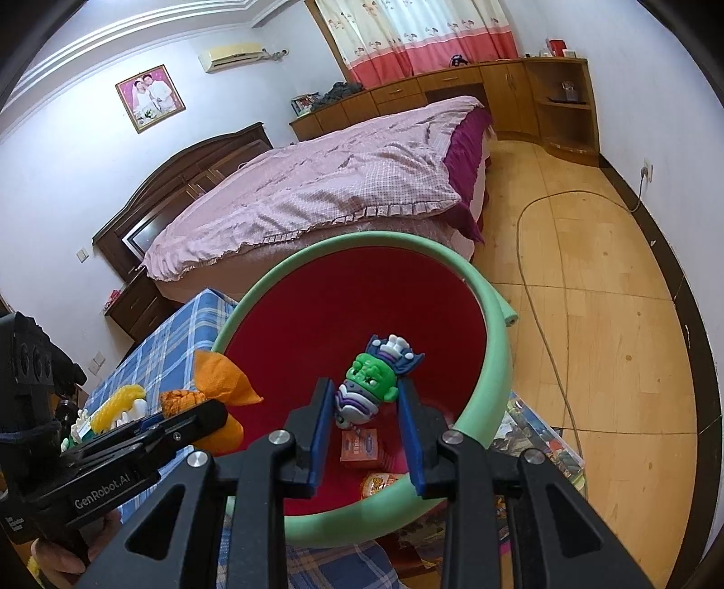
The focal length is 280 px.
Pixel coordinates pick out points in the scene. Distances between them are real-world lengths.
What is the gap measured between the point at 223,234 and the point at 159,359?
30.04 inches

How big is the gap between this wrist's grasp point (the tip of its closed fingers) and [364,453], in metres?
0.228

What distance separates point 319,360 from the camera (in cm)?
31.1

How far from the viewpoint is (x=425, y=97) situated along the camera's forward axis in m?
2.017

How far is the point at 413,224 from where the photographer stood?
53.6cm

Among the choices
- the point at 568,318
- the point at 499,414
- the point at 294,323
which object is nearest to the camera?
the point at 499,414

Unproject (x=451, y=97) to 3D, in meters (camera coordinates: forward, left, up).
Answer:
(1.920, -0.826, 2.037)

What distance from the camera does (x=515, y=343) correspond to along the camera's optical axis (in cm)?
74.2

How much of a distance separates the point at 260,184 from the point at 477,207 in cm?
118.3

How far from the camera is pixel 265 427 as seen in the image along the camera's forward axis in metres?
0.247

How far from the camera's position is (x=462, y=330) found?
8.29 inches

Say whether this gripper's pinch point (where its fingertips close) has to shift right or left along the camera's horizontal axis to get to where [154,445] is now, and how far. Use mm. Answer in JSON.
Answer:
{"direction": "left", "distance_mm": 99}

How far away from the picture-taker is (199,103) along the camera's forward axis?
1.768 meters

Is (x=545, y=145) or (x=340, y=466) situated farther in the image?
(x=545, y=145)

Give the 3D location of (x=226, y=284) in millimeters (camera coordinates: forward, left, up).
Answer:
(999, 539, 119)

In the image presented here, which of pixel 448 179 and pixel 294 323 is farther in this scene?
pixel 448 179

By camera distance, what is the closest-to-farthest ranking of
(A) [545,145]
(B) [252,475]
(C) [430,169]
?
(B) [252,475] → (C) [430,169] → (A) [545,145]

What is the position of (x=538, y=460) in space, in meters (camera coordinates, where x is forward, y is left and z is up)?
(0.062, -0.052, -0.043)

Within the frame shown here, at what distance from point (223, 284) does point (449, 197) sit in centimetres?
90.3

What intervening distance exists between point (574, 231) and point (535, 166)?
87.9cm

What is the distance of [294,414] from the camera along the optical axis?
0.093 m

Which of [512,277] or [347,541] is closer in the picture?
[347,541]

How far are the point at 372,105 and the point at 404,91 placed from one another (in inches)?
15.19

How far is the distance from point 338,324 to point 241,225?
0.765m

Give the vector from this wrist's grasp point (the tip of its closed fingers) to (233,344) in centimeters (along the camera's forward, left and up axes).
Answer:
(11.6, 12.6, 0.9)

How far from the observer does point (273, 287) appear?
0.266 meters

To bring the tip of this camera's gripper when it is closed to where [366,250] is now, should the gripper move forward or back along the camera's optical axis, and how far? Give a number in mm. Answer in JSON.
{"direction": "forward", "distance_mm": 119}
